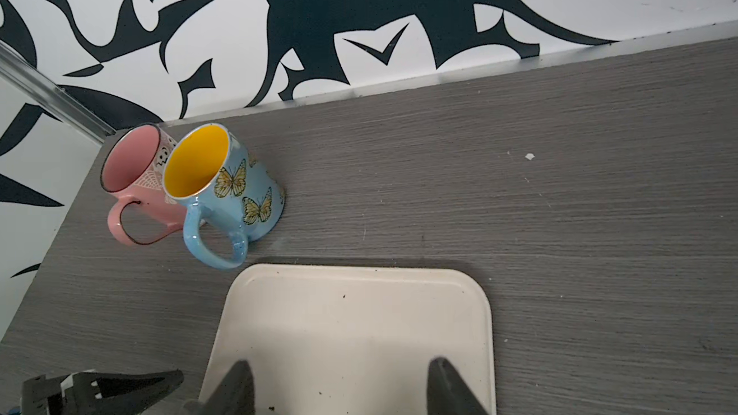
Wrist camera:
(1) What distance along the pointing axis separates the jaws from the pale blue butterfly-printed ceramic mug located at 224,188? Reply in plain English.
Solution: Roughly 10.2 inches.
(2) left or right for the pale blue butterfly-printed ceramic mug located at 224,188
Reply in plain English.
Solution: Easy: left.
(3) Where is the pink mug located at 120,174 left-right relative to the gripper fingers, and how far? Reply in plain English.
Solution: From here, 10.5 inches to the left.
(4) Tell me the distance from the camera to the pink mug located at 120,174. Reply in plain English.
Solution: It's 17.4 inches away.
